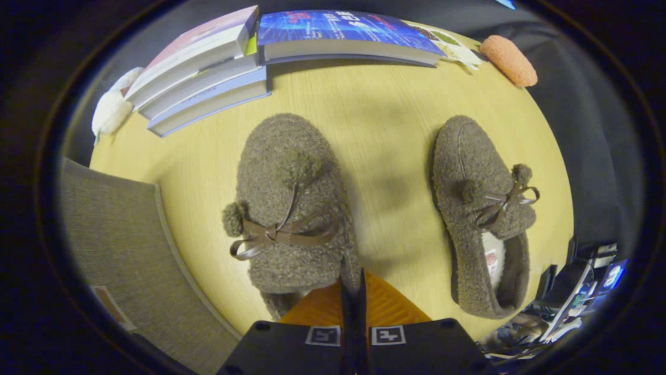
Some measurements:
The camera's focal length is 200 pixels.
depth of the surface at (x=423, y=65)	9.2 inches
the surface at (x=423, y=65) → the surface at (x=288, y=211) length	12.4 inches
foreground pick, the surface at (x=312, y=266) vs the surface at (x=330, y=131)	The surface at (x=312, y=266)
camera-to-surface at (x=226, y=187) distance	7.0 inches
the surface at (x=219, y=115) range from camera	7.7 inches
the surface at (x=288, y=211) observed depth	4.1 inches
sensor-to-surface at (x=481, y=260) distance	4.5 inches
